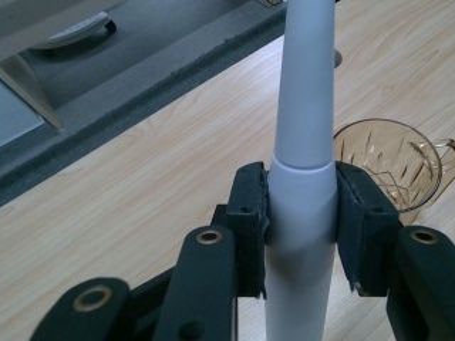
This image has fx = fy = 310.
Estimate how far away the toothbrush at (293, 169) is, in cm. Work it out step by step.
Physical size: about 1.9 cm
Endpoints: (271, 169), (335, 171)
Size in pixels = sqrt((335 - 271)^2 + (171 - 169)^2) = 64 px
Distance from the camera = focal length * physical size / size in pixels = 310 * 1.9 / 64 = 9.2 cm
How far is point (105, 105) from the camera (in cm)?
131.2
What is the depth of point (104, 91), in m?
1.362
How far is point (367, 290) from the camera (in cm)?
8.1
